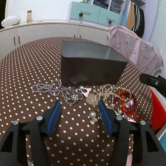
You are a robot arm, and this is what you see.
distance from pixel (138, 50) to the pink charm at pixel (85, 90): 0.784 metres
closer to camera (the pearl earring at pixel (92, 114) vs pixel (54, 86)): The pearl earring at pixel (92, 114)
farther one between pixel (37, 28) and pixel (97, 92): Pixel (37, 28)
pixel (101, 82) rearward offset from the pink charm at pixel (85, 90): 0.025 metres
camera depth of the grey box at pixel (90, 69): 0.154 metres
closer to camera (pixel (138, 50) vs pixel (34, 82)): Pixel (34, 82)
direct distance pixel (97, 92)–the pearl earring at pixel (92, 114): 0.048 metres
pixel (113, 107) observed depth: 0.153 metres
